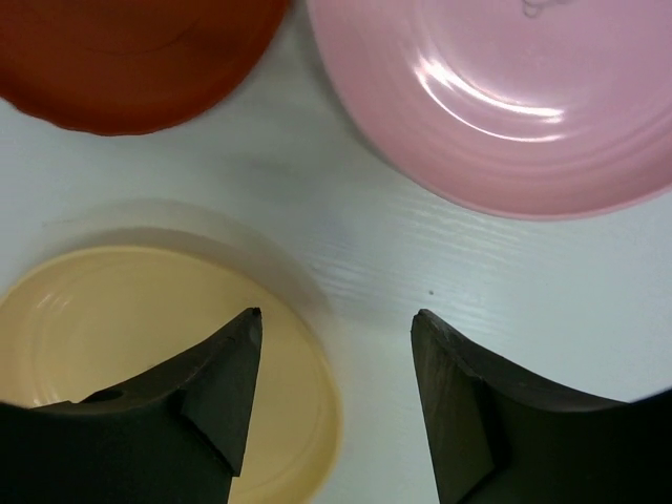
1. I want to know how far the spot at (22,37) is from the camera. Round it. Say it as you would aloud.
seven inches
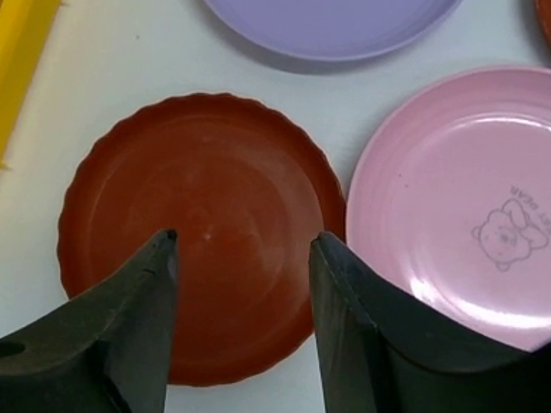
2. I want to know how far the dark red-brown plate near (202,233) is from the camera. Round it. Say it as you would aloud.
fourteen inches
